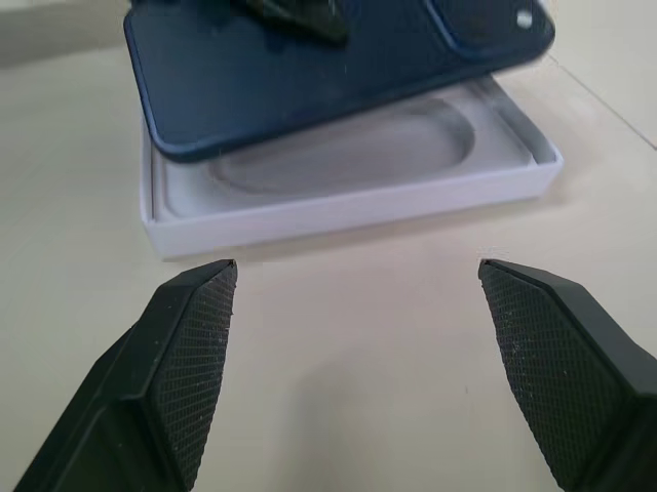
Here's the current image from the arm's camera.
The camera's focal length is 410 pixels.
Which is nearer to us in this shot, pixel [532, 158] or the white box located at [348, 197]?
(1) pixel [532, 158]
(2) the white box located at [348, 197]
2
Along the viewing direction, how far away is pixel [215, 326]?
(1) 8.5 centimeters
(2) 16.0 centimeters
1
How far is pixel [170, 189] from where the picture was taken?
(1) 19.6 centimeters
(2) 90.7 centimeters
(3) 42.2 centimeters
1
